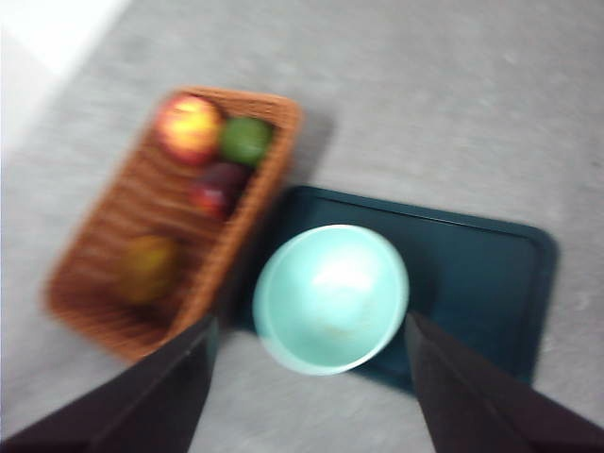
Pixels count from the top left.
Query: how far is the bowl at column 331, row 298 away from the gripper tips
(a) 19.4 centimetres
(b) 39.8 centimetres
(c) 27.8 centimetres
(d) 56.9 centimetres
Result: (c) 27.8 centimetres
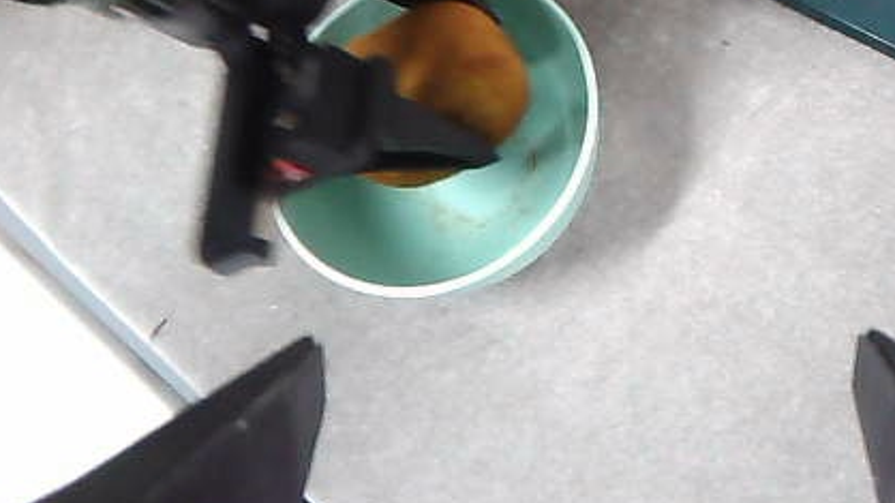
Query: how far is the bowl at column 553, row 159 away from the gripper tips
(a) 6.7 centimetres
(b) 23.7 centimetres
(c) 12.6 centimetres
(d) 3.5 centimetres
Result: (b) 23.7 centimetres
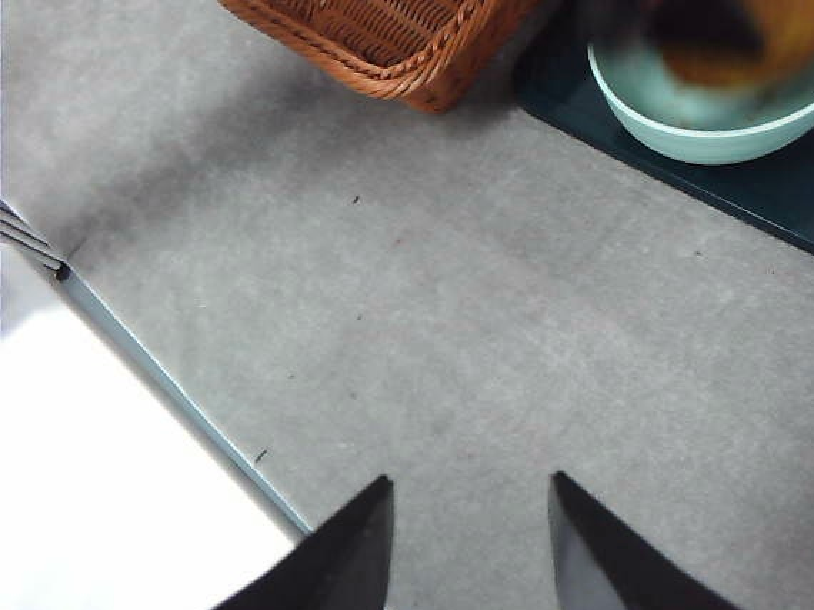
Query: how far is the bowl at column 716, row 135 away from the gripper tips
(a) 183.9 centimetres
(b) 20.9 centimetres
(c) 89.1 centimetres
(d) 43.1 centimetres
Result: (b) 20.9 centimetres
